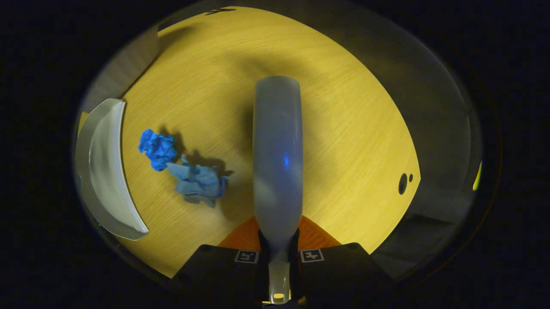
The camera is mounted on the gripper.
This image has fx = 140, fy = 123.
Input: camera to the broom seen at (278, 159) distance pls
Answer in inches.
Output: Maybe 3.2 inches.
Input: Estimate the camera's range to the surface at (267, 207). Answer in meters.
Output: About 0.085 meters.
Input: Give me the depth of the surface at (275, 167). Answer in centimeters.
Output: Its depth is about 8.1 centimeters.
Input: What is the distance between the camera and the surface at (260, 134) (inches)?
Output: It's roughly 3.2 inches from the lens.
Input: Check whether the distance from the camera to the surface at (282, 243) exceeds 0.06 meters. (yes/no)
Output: yes
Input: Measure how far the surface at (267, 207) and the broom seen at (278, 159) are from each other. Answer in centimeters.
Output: Approximately 3.7 centimeters.
